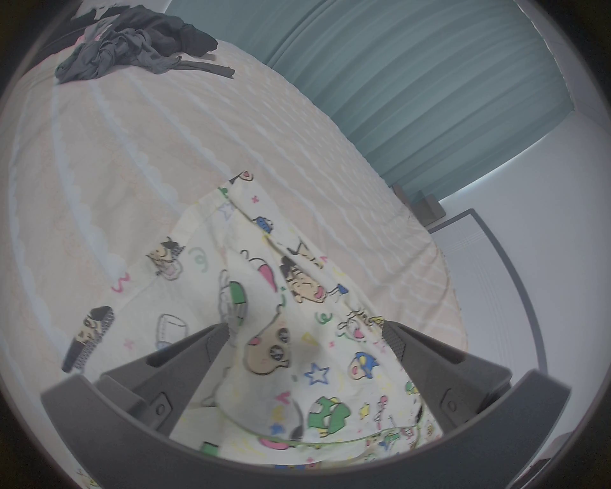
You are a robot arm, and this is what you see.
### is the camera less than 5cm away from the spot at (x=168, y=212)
No.

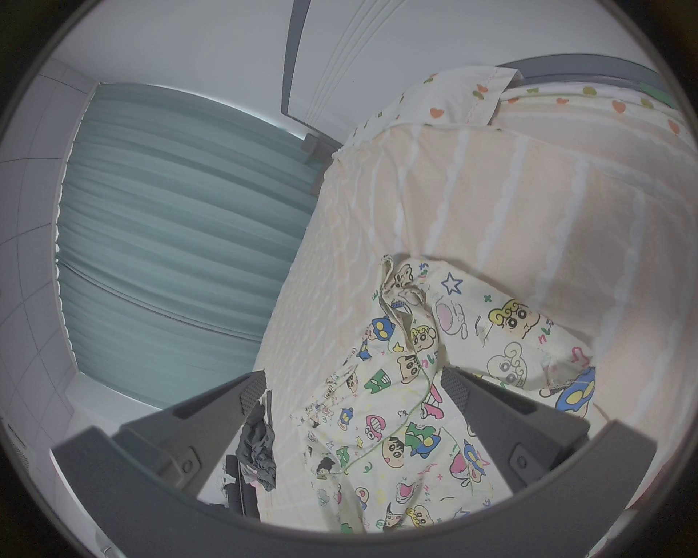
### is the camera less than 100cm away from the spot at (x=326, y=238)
Yes.

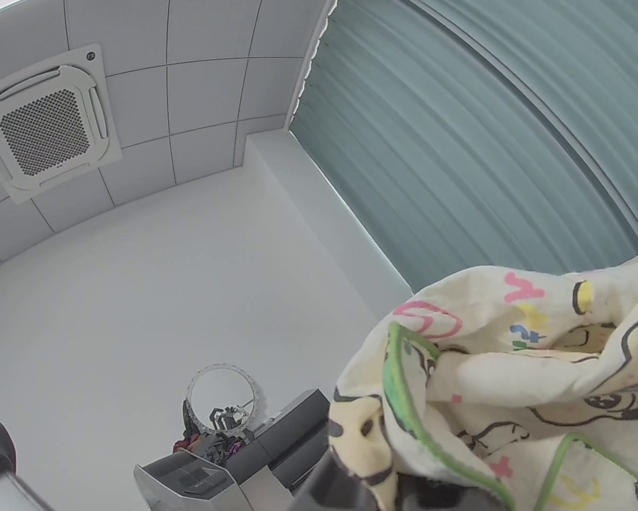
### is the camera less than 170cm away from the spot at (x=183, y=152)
No.

